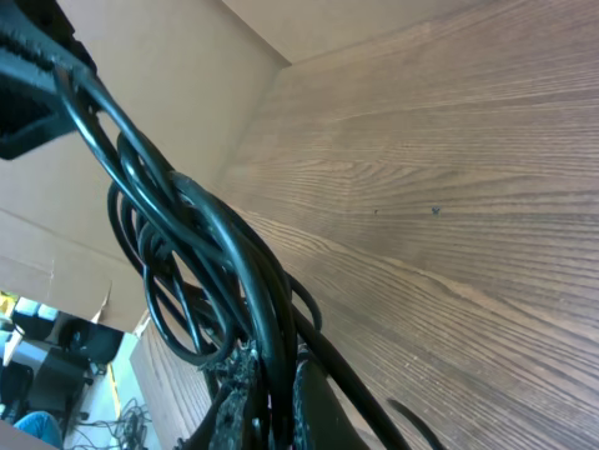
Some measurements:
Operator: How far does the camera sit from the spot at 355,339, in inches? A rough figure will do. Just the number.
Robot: 18
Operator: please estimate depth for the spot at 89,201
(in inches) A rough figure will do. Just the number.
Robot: 34
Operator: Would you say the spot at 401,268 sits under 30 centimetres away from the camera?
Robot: Nope
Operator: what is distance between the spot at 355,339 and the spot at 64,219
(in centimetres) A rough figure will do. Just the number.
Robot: 69
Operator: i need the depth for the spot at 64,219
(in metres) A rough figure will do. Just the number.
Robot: 0.84
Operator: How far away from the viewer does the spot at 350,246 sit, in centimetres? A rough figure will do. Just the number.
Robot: 54
